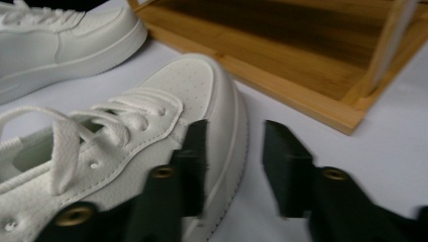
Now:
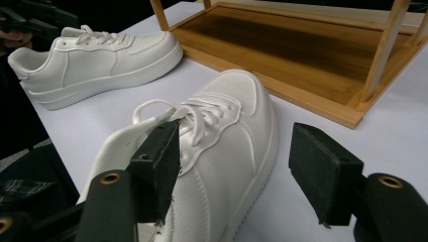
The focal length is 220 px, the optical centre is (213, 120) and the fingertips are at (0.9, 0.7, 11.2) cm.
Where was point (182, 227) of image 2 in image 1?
out of view
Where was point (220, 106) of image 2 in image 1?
[148, 111]
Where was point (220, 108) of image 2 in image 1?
[146, 114]
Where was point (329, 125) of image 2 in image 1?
[318, 129]
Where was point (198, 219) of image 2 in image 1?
out of view
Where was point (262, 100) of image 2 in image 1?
[221, 97]
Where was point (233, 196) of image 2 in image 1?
out of view
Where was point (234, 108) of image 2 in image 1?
[170, 113]
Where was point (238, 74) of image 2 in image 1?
[195, 60]
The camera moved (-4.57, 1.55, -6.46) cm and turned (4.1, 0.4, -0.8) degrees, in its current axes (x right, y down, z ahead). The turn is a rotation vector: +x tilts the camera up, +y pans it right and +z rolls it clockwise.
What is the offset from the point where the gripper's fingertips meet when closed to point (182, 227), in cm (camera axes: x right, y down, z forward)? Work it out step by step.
In image 1: out of view, so can't triangulate
Estimated depth ~ 12.0 cm
Right of the camera = (x - centre x) * depth / focal length = (182 - 213) * 12.0 / 220 = -1.7 cm
Down from the camera = (y - centre y) * depth / focal length = (227 - 120) * 12.0 / 220 = 5.8 cm
Offset = (right, down, depth) - fingertips = (-1.7, 5.8, 12.0) - (0.9, 0.7, 11.2) = (-2.6, 5.1, 0.8) cm
Is that point where the fingertips would close? no
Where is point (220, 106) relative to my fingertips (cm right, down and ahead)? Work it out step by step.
In image 1: (148, 111)
Lens distortion: small
With the camera's turn undone = (148, 111) rotated by (-4.1, -0.4, 0.8) degrees = (146, 126)
Shift in x = 146 - 220 = -74 px
Pixels from centre = 146 - 213 = -67 px
Depth = (focal length * move right - pixels from centre * move ahead) / shift = (220 * (-4.57) - (-67) * (-6.46)) / (-74) = (-1005.4 - 432.82) / (-74) = -1438.22 / (-74) = 19.4 cm
Right of the camera = (x - centre x) * depth / focal length = (220 - 213) * 19.4 / 220 = 0.6 cm
Down from the camera = (y - centre y) * depth / focal length = (106 - 120) * 19.4 / 220 = -1.2 cm
Offset = (right, down, depth) - fingertips = (0.6, -1.2, 19.4) - (0.9, 0.7, 11.2) = (-0.3, -1.9, 8.2) cm
Is that point where the fingertips would close? no
